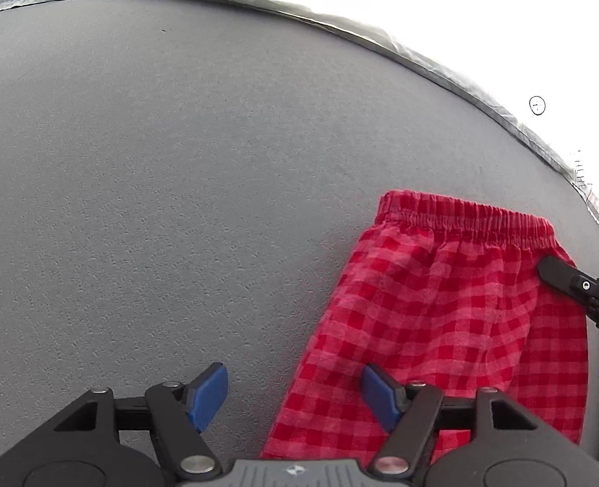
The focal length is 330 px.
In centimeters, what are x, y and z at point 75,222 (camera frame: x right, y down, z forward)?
(-12.8, -1.7, 15.7)

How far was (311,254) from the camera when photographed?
0.628 feet

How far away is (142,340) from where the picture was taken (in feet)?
0.478

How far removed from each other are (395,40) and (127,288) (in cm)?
34.8

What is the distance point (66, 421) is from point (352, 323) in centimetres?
12.2

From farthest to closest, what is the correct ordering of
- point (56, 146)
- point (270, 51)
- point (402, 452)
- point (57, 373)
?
point (270, 51) → point (56, 146) → point (57, 373) → point (402, 452)

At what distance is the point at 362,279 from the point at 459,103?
0.290 meters

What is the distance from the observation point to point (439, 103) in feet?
1.004

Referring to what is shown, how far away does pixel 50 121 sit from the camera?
176mm

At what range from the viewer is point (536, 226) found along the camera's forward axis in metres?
0.168

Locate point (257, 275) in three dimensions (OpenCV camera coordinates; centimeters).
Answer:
(-2.3, 1.7, 17.7)

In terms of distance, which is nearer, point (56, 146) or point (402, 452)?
point (402, 452)

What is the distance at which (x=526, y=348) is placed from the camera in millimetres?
159

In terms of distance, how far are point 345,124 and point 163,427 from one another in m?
0.236

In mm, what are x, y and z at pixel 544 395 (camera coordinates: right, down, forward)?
(150, 84, 141)

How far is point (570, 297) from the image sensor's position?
0.149 meters

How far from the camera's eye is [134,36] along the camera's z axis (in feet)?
0.753

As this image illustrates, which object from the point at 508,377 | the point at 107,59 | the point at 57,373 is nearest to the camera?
the point at 57,373

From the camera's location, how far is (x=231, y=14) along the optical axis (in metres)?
0.273

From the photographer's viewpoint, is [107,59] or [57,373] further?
[107,59]

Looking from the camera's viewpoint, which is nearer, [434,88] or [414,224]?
[414,224]

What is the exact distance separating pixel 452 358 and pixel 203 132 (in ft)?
0.655
